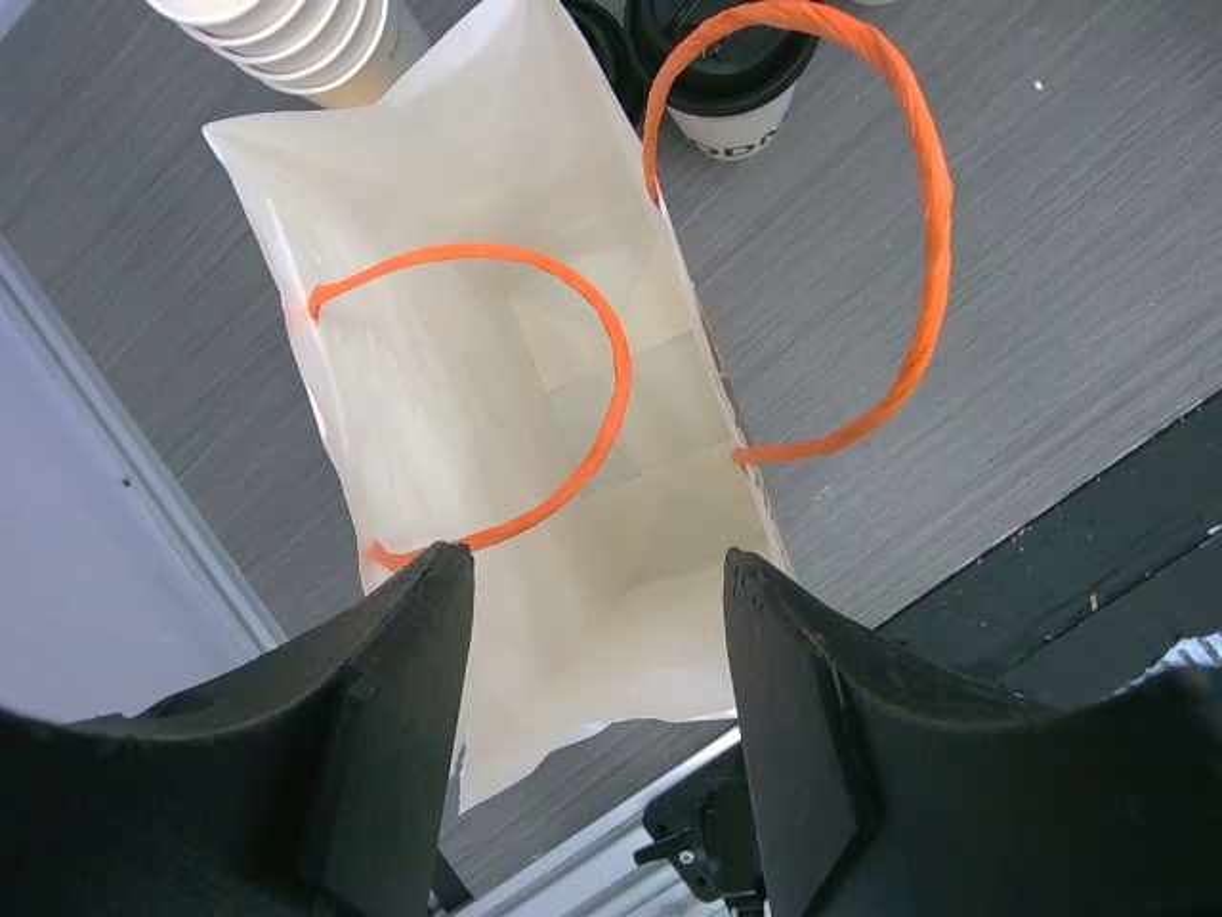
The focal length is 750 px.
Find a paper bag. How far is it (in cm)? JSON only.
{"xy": [455, 377], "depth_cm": 31.9}
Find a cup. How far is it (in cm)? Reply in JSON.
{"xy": [728, 104], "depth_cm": 33.9}
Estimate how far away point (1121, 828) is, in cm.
4.0
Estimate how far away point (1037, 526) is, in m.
0.42
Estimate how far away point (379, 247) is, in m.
0.28
